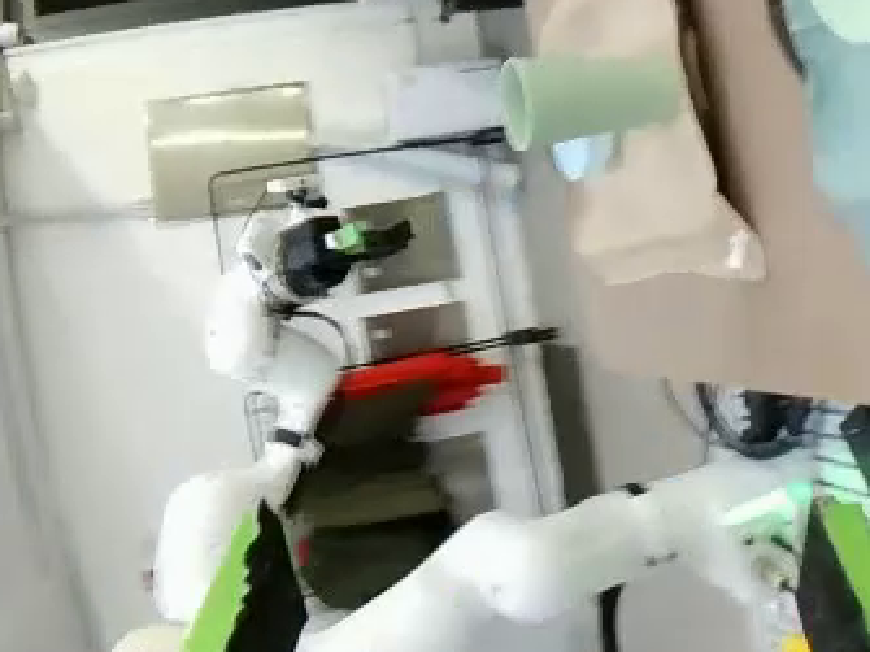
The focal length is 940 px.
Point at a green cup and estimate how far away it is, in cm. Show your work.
Pixel: (554, 97)
Edges: (590, 59), (591, 135)
Apparent span = sqrt((591 - 590)^2 + (135 - 59)^2) = 76 px
True span: about 7.0 cm
Depth = focal length * true span / apparent span = 940 * 7.0 / 76 = 86.6 cm
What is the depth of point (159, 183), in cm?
427.3
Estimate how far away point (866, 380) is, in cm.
68.5
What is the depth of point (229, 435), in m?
4.288
